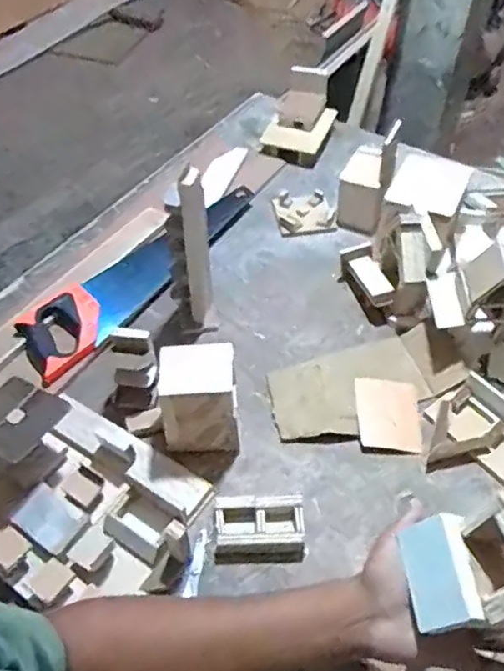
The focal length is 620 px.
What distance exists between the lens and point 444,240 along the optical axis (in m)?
1.071

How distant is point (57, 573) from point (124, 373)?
0.925 ft

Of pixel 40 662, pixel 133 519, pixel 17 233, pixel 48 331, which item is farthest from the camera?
pixel 17 233

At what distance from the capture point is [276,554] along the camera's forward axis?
76.5 cm

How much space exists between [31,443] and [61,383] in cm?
19.3

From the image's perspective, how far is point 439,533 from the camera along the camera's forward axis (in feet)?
1.568

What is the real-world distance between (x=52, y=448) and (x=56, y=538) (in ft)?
0.430

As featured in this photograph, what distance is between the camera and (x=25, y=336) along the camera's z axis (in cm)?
98.9

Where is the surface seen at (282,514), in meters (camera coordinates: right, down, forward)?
(0.039, 0.231, 0.794)

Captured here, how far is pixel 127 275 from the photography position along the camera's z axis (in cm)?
107.3

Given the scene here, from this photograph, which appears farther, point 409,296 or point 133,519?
point 409,296

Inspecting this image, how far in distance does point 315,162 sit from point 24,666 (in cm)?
114.5

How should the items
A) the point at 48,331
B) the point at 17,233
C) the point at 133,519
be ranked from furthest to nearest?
the point at 17,233 → the point at 48,331 → the point at 133,519

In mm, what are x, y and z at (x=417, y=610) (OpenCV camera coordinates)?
(127, 211, 472)

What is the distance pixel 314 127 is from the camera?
1348 mm

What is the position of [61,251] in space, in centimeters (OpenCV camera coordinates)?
(-35.2, -15.6, 114.7)

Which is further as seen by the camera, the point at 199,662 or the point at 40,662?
the point at 199,662

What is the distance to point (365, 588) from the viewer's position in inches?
19.13

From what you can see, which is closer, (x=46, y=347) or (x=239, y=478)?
(x=239, y=478)

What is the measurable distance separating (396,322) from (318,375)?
0.187 meters

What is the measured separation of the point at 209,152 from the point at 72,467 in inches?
29.35

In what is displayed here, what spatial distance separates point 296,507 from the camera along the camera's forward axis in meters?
0.794

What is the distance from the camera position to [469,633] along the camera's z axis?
49.4 cm
